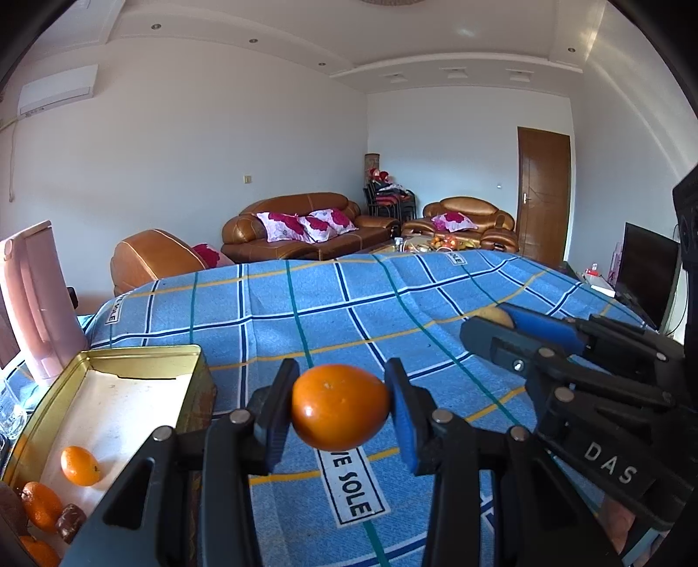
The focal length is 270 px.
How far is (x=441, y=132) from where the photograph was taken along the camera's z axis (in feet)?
11.164

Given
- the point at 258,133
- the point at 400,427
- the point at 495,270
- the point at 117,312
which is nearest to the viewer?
the point at 400,427

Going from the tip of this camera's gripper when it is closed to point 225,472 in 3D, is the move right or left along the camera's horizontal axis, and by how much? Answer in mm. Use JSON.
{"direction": "left", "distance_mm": 29}

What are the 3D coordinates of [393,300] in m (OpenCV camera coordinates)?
(0.078, 0.004, 0.396)

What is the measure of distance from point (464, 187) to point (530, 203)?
1.095 meters

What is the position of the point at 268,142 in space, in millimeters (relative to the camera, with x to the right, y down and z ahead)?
(-851, -1815, 2643)

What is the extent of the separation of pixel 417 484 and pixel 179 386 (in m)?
0.246

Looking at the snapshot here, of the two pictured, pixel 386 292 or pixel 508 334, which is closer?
pixel 508 334

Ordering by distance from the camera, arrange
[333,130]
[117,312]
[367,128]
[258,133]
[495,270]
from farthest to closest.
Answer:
[367,128] → [333,130] → [258,133] → [495,270] → [117,312]

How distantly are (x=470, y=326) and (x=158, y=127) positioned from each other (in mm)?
2749

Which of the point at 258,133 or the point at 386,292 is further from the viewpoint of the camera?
the point at 258,133

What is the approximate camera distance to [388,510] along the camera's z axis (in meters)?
0.134

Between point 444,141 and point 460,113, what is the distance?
1.927 ft

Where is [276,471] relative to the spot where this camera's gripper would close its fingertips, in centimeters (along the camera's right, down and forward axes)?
(-4.8, 9.5, 3.4)

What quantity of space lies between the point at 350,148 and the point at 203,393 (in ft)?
14.269

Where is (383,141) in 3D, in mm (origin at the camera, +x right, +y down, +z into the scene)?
(729, -2695, 3965)

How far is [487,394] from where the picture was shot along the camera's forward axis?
22.3 centimetres

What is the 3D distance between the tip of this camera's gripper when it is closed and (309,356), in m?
0.178

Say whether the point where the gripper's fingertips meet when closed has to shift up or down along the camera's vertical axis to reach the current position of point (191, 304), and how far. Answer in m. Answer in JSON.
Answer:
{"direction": "up", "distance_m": 0.026}

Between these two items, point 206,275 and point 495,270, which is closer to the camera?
point 206,275

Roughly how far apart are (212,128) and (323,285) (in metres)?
2.691

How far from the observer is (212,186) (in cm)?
228.0

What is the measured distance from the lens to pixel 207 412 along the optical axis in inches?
7.98

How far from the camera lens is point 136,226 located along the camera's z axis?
5.771ft

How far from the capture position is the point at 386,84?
3292mm

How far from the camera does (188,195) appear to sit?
2098 mm

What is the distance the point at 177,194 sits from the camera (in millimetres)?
2004
